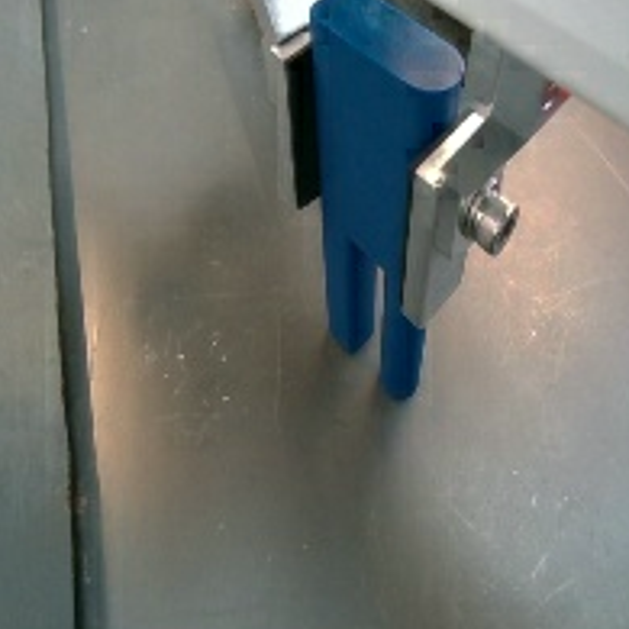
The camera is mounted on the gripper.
distance camera point (356, 69)
Reply in plain English.
It's roughly 11.6 centimetres from the lens.

How far back from the lens is point (327, 543)? Reply in plain English.
Close to 16.3 centimetres.

Given point (149, 311) and point (317, 533), return the one closer to the camera. Reply in plain English.
Point (317, 533) is nearer the lens.

depth check: point (195, 91) vs point (346, 237), which is farther
Reply in plain English.
Point (195, 91) is the farther one.

Depth reading at point (585, 285)? Reply in plain English.
20.2 centimetres.

I want to know how far point (585, 285) is from point (346, 237). Reply in plain English.
11.4 centimetres or so.

